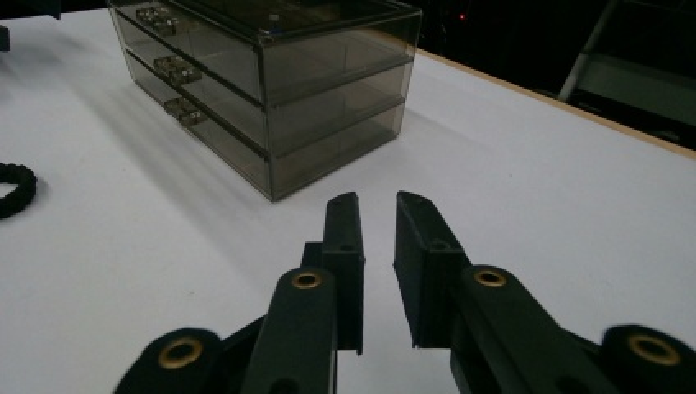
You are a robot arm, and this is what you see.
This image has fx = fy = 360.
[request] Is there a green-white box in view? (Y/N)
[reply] N.
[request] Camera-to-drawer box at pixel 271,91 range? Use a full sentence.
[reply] In this image, the depth of the drawer box at pixel 271,91 is roughly 18.7 cm.
